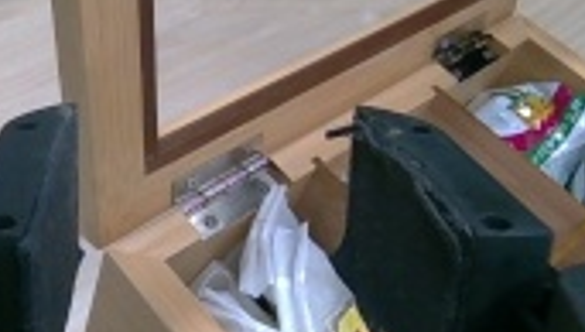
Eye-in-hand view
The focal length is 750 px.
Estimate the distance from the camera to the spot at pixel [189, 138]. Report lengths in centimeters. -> 21.8 cm
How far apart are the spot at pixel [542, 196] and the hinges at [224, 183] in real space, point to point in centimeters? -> 11.6 cm
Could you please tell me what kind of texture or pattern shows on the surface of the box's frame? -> Smooth, light wood-like finish
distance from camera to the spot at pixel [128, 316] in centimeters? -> 21.2 cm
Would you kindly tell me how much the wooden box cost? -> I'm afraid the photo can't tell me what the box cost.
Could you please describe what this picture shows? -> An open, light wooden box with compartments holding small packets is seen from above, with metal hinges on its framed lid and black gripper fingers in the foreground.
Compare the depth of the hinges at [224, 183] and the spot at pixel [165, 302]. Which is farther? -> The hinges at [224, 183]
